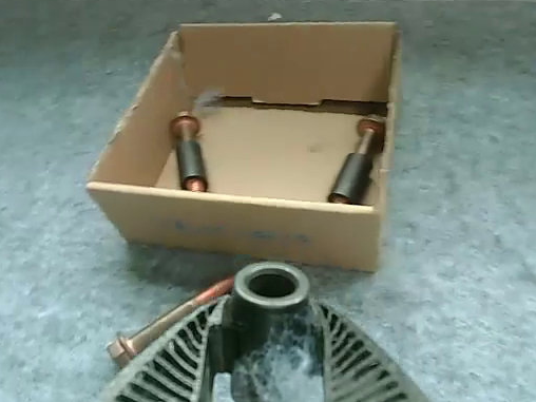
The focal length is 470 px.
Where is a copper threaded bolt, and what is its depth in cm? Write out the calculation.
Position in the image: (123, 347)
Edge pixels: (111, 357), (216, 282)
Size in pixels = √((216 − 111)² + (357 − 282)²) = 129 px
Real size ≈ 6.2 cm
Distance from the camera = focal length × real size / size in pixels = 470 × 6.2 / 129 = 22.6 cm
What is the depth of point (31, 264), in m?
0.29
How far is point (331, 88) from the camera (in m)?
0.33
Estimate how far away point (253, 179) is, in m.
0.30
